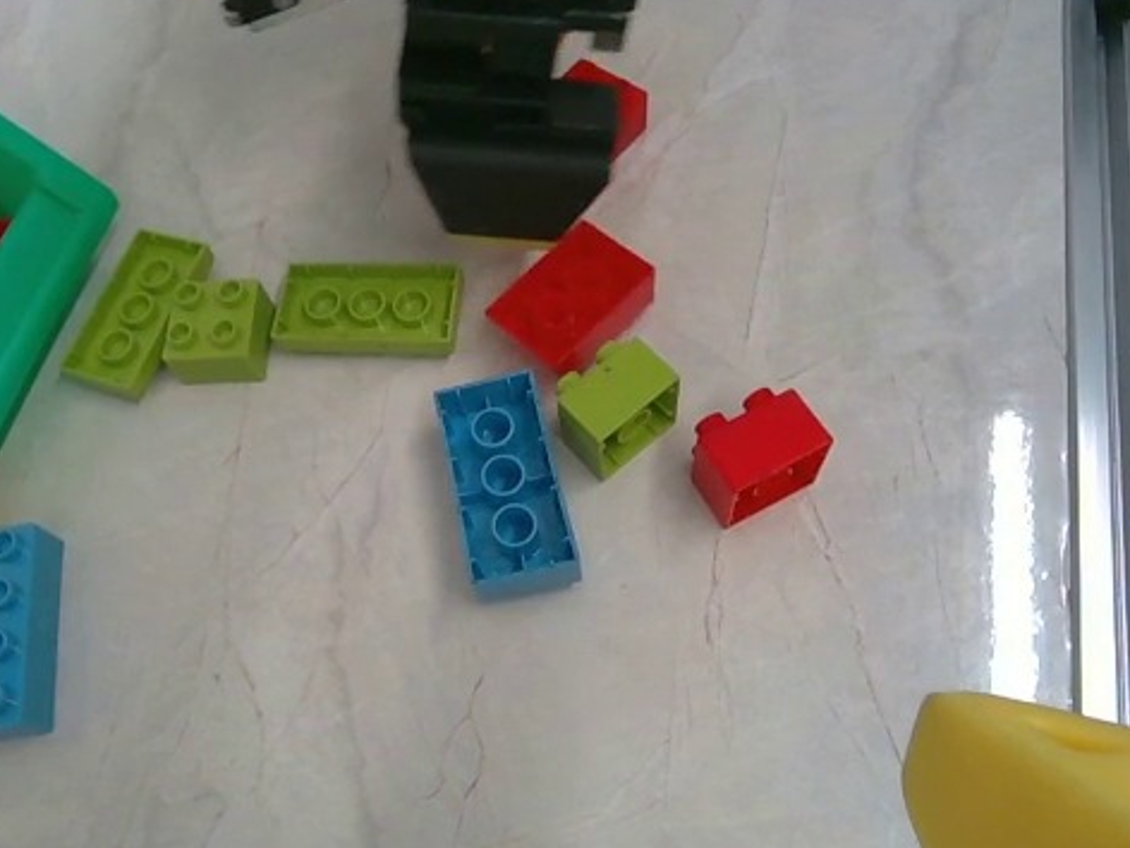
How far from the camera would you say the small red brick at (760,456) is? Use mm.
257 mm

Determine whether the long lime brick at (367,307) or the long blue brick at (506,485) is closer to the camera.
the long blue brick

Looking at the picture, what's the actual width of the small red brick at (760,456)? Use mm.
39 mm

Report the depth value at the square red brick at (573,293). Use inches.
11.9 in

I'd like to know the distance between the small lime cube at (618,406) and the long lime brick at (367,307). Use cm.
10.3 cm

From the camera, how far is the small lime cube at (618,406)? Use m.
0.271 m

